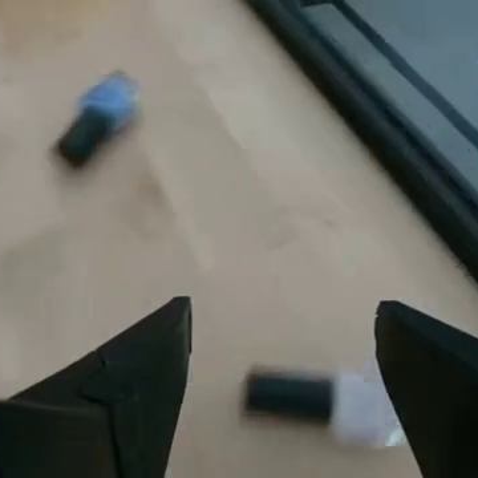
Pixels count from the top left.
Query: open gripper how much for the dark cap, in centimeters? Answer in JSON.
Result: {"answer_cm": 1.7}
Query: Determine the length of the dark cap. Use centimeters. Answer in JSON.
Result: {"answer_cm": 3.1}
